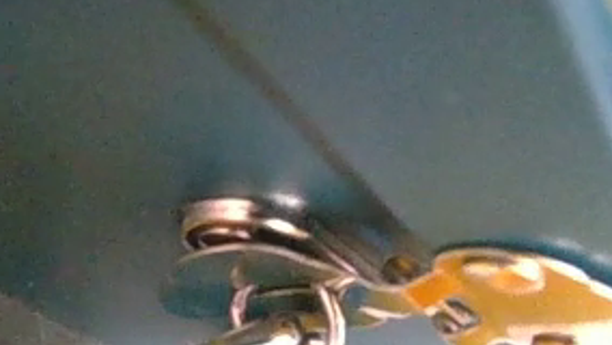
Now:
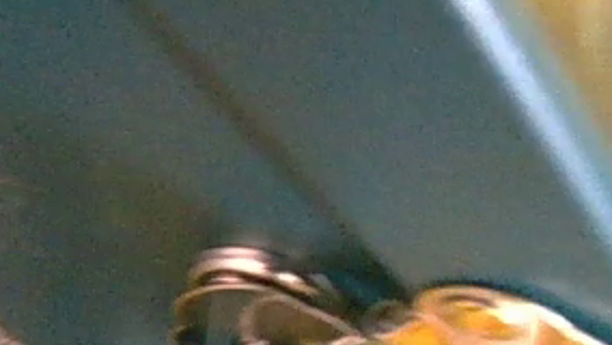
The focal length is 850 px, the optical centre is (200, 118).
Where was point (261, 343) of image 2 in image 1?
moved
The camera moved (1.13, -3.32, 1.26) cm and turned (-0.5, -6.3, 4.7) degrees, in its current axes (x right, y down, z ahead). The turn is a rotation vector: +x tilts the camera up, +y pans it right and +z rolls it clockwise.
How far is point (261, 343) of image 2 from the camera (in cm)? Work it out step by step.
In image 1: it moved, so can't triangulate
Depth ≈ 7.3 cm
